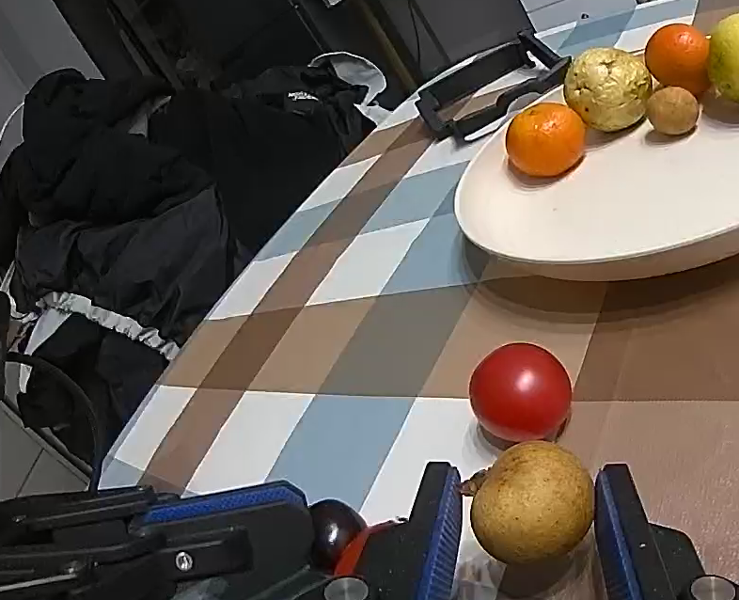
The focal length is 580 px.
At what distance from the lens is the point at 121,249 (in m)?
0.741

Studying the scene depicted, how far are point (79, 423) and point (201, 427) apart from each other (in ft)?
2.033

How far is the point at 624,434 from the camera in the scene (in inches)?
5.97

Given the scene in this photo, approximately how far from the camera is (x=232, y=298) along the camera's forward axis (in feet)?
1.507

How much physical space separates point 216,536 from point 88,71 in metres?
3.368

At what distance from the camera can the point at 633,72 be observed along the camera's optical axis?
0.257 metres

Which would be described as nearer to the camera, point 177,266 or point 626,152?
point 626,152

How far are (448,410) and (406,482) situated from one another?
3.2cm

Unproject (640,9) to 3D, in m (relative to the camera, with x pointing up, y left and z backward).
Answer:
(0.286, -0.239, -0.459)

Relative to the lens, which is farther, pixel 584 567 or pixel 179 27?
pixel 179 27

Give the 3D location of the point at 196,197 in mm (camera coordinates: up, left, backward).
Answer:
(139, 241, -755)

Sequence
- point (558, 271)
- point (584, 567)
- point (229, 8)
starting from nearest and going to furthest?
point (584, 567) → point (558, 271) → point (229, 8)

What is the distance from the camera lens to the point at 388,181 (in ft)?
1.447

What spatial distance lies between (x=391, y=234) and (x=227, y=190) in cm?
48.7

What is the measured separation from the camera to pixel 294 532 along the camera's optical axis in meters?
0.162

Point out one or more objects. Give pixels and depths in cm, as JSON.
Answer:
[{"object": "cream plate", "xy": [687, 258], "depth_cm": 16.0}, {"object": "plum", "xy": [337, 532], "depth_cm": 16.5}, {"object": "round brown fruit", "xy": [532, 513], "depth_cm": 10.9}]

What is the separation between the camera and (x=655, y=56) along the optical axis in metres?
0.256

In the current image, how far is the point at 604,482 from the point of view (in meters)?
0.103
